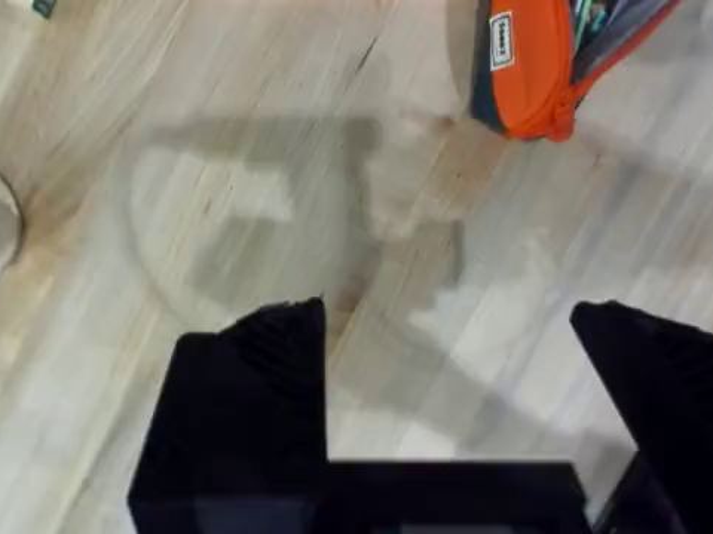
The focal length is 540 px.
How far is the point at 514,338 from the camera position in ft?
1.56

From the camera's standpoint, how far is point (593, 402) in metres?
0.49

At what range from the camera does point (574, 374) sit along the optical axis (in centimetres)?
48.5

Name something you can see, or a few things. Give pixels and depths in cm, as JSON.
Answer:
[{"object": "bag", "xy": [539, 67], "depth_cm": 38.0}]

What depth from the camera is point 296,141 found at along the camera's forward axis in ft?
1.42

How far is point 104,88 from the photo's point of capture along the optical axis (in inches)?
16.17

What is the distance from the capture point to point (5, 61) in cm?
40.0

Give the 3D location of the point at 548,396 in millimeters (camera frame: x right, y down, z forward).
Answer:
(168, 114, 484)

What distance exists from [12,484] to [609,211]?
1.818ft

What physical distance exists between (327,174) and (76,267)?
0.22m

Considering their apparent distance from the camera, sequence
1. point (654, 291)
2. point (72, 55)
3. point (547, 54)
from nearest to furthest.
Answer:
point (547, 54) → point (72, 55) → point (654, 291)

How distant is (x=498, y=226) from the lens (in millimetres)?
461

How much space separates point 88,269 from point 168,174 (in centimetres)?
10.1

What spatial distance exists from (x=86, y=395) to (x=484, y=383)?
1.106ft

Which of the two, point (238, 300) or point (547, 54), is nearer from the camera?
point (547, 54)

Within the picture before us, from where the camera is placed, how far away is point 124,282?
429mm

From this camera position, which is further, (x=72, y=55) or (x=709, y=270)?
(x=709, y=270)

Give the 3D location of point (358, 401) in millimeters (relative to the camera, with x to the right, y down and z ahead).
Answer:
(2, 115, 464)
